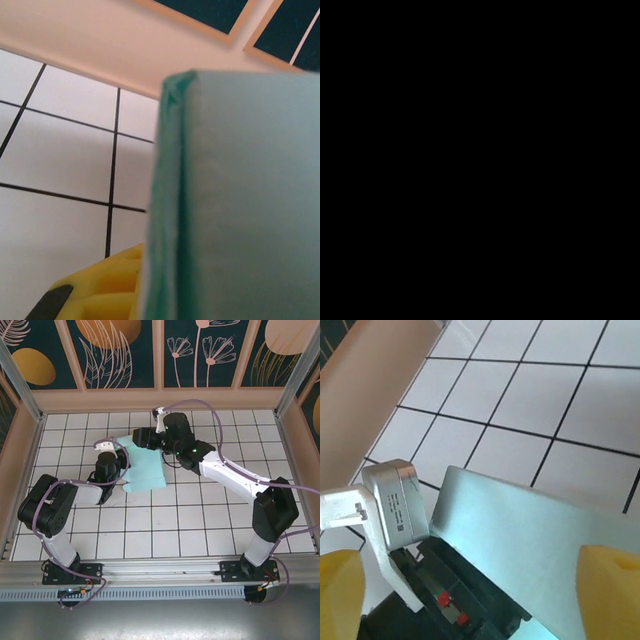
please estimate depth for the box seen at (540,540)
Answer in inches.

6

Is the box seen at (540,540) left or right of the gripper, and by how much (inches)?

1 to the right

